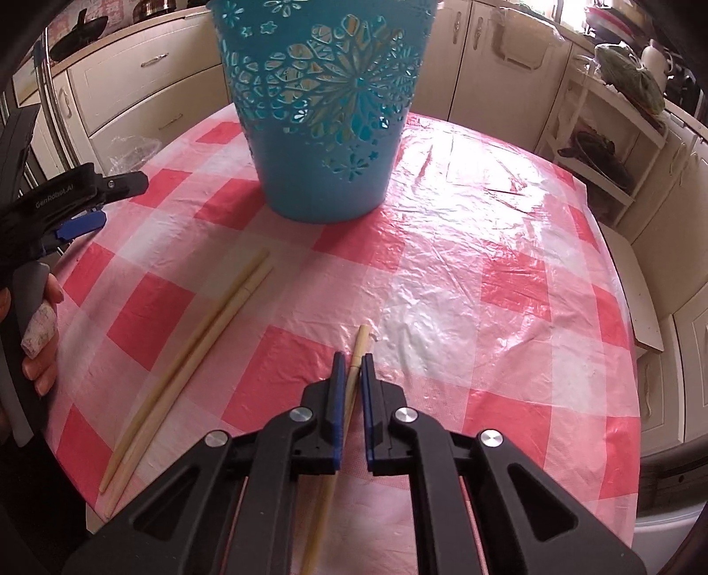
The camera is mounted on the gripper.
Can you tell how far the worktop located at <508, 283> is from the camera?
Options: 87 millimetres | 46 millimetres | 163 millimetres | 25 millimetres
163 millimetres
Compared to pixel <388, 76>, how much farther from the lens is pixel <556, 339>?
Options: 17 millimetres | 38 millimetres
38 millimetres
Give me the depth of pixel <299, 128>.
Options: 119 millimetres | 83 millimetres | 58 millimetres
119 millimetres
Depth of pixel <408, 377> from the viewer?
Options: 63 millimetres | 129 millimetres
129 millimetres
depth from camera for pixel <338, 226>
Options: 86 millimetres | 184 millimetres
184 millimetres
